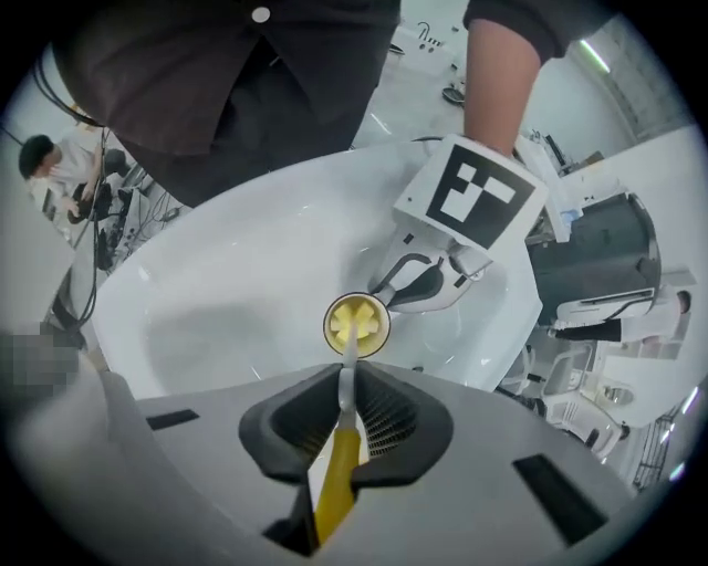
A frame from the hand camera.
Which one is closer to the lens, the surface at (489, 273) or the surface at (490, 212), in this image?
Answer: The surface at (490, 212), it seems.
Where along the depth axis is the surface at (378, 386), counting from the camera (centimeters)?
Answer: Estimated at 7.7 cm.
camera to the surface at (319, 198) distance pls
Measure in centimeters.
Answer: 17.1 cm or so.
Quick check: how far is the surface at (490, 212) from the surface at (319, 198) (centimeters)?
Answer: 15.9 cm or so.
